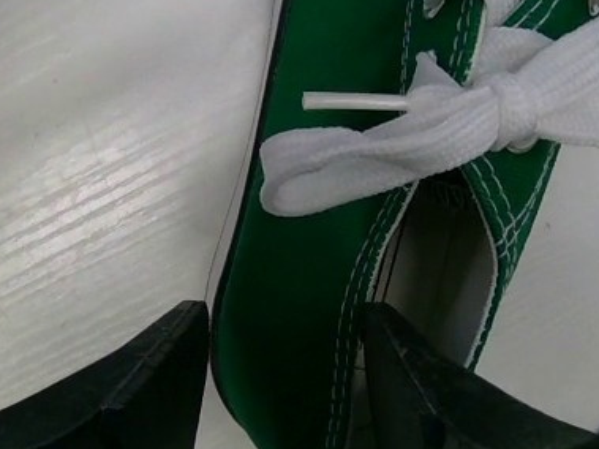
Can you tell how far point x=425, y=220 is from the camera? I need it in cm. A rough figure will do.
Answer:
approx. 15 centimeters
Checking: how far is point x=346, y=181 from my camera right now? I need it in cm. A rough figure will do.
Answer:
approx. 10 centimeters
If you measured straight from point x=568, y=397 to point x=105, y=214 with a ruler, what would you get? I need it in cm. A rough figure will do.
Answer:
approx. 16 centimeters
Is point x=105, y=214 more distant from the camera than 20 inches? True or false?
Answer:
false
